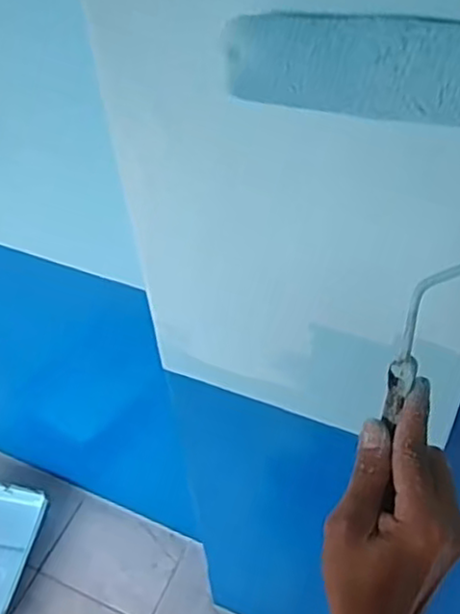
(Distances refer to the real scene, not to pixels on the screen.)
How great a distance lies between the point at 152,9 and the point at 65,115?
2.159 feet

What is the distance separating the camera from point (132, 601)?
157.6cm

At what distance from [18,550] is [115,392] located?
17.31 inches

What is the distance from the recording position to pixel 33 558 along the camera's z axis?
5.301 ft

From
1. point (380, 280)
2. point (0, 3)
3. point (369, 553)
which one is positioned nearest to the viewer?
point (369, 553)

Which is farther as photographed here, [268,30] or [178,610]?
[178,610]

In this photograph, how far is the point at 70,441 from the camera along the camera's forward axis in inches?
71.15

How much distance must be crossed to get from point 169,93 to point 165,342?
1.113 ft

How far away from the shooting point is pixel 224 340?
798mm

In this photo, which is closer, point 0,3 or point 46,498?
point 0,3

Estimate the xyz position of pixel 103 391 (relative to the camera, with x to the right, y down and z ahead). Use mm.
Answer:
(-335, 223, 1791)

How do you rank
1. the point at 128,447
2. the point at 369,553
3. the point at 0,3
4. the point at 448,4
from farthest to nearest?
1. the point at 128,447
2. the point at 0,3
3. the point at 448,4
4. the point at 369,553

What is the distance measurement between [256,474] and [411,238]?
109.3 cm

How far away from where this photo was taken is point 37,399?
1878 millimetres

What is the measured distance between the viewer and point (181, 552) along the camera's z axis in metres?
1.635

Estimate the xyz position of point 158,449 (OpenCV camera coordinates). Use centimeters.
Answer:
(-17.9, 35.6, 169.2)

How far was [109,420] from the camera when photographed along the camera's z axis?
1775 mm

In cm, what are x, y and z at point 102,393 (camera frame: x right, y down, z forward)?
(-33.8, 22.8, 179.0)

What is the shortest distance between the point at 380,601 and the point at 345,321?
0.325m

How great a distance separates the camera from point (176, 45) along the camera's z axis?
0.559m

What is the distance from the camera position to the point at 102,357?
5.907 feet

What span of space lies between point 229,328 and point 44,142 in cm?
58.2

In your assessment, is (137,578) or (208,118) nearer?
(208,118)
